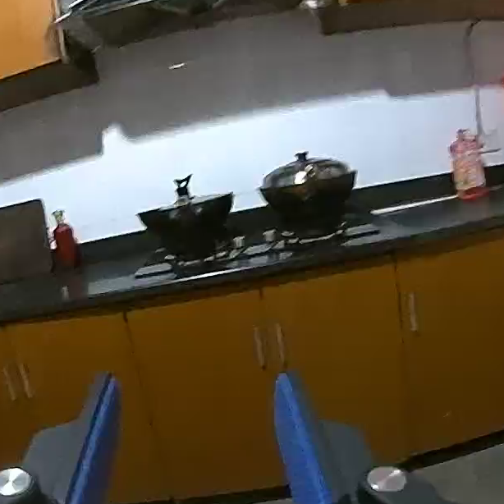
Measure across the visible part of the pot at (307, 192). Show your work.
Actual size ~ 27.4 cm
Opposite edges: (263, 180), (346, 205)
Size in the image = sqrt((346 - 263)**2 + (205 - 180)**2) = 87 px
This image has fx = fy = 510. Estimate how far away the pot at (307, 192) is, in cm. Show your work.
Depth = focal length * actual size / size in the image = 510 * 27.4 / 87 = 160.6 cm
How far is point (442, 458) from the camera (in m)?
1.40
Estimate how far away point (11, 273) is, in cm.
192.5
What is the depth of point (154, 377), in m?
1.40
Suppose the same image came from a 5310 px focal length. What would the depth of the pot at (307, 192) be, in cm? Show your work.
Depth = focal length * actual size / size in the image = 5310 * 27.4 / 87 = 1672.3 cm
